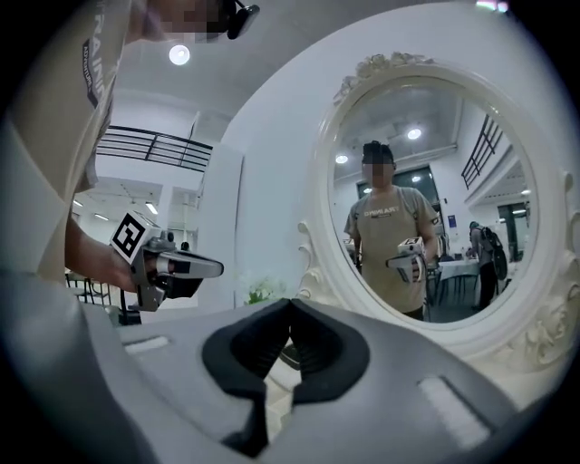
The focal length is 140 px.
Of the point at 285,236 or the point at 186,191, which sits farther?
the point at 186,191

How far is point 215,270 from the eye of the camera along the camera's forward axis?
0.677 feet

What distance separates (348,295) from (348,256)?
3.28 inches

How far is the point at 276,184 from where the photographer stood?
0.584 metres

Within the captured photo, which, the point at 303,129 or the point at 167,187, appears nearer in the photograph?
the point at 303,129

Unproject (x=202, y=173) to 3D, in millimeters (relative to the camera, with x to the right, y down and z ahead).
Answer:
(-2013, -1334, 2682)

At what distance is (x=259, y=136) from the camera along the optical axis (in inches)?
32.94

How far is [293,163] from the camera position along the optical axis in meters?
0.507

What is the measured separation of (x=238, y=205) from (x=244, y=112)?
1544mm

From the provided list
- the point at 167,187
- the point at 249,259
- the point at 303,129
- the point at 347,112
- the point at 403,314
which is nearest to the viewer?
the point at 403,314

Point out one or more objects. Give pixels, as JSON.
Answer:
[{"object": "mirror", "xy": [426, 199]}]

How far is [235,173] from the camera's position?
97.6 centimetres

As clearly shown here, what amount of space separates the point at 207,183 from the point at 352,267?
38.89 inches

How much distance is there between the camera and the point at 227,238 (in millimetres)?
893

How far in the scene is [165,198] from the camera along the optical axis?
2140mm

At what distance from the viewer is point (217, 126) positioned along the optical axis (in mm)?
3247

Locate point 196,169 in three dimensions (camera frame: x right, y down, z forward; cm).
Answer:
(-225.5, -150.3, 272.8)

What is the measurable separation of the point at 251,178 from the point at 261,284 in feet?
2.295
